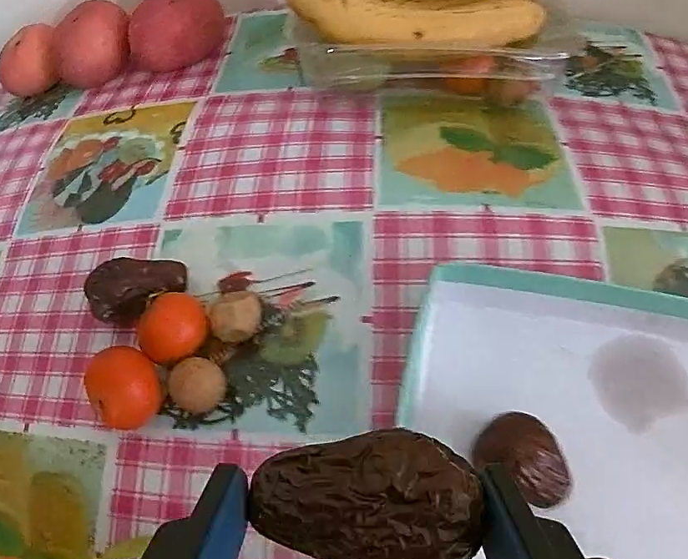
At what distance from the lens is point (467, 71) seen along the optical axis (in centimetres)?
29.2

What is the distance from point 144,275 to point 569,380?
0.713ft

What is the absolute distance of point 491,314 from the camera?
0.24m

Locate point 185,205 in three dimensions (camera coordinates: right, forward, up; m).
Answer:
(-0.095, 0.298, 0.046)

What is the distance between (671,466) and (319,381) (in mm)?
177

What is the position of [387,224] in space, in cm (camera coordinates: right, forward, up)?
(2.3, 27.7, 3.0)

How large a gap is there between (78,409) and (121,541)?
75 millimetres

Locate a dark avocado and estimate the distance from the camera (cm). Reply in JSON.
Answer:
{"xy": [366, 506], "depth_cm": 9.6}

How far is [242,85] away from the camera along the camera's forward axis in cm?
36.7

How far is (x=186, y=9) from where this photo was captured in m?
0.35

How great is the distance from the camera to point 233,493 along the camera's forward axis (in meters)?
0.10

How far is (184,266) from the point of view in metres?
0.26

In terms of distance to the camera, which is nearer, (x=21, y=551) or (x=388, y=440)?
(x=388, y=440)

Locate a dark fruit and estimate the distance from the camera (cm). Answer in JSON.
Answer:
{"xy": [527, 460], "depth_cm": 18.0}

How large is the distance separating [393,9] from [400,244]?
0.15 meters

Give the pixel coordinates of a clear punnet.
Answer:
(427,63)

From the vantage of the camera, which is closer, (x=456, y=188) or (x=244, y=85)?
(x=456, y=188)

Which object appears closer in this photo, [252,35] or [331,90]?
[331,90]

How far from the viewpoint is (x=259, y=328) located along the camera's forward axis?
256mm

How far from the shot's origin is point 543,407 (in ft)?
0.72
